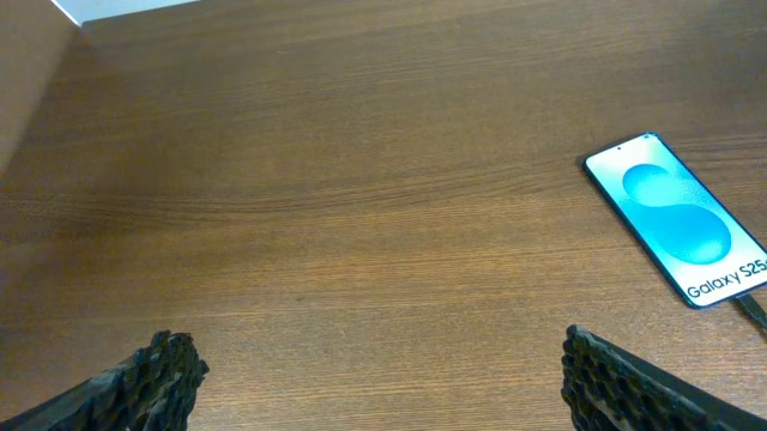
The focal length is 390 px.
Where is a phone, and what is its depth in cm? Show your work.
Pixel: (704, 250)
Edge pixels: (617, 143), (740, 294)
Span in the image = √((740 − 617)² + (294 − 143)²) = 195 px
Physical span ≈ 15.9 cm
Distance = focal length × physical span / span in the image = 390 × 15.9 / 195 = 31.8 cm
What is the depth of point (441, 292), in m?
0.347
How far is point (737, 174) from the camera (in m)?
0.349
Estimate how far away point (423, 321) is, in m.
0.338
